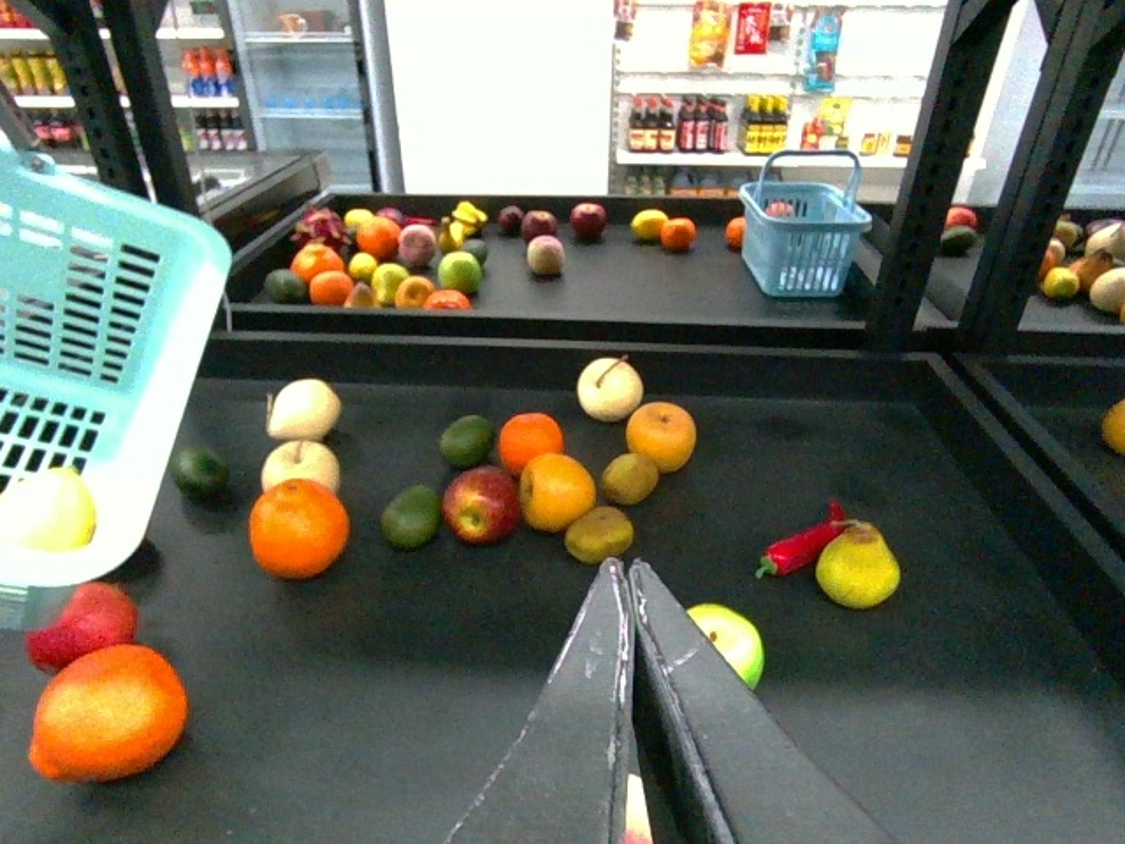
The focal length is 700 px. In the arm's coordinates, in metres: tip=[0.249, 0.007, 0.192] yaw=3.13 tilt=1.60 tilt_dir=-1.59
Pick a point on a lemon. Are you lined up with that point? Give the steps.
Lemon: pixel (48, 514)
Spot straight below the gripper: below the image
Offset right in the image ≈ -0.316 m
Offset up in the image ≈ 0.262 m
Image right, in the arm's axes = (cos(yaw), sin(yaw)) = (cos(3.13), sin(3.13)) = (-1.000, 0.012)
Image up, in the arm's axes = (-sin(yaw), cos(yaw)) = (-0.012, -1.000)
Move = offset right * image right + offset up * image up = -0.316 * (-1.000, 0.012) + 0.262 * (-0.012, -1.000) = (0.313, -0.266) m
Goal = tip + move = (0.249, 0.007) + (0.313, -0.266) = (0.562, -0.259) m
Length of the move = sqrt(0.313^2 + (-0.266)^2) = 0.411 m
Lined up (within 0.02 m)? 0.411 >= 0.02, so no
